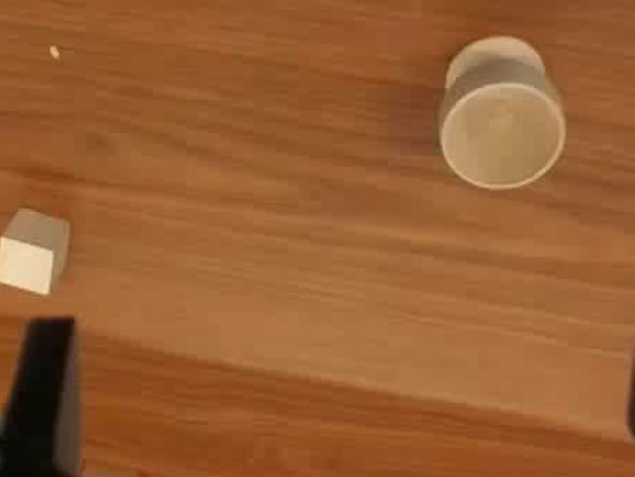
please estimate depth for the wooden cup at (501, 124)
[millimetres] 403
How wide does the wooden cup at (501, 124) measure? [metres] 0.047
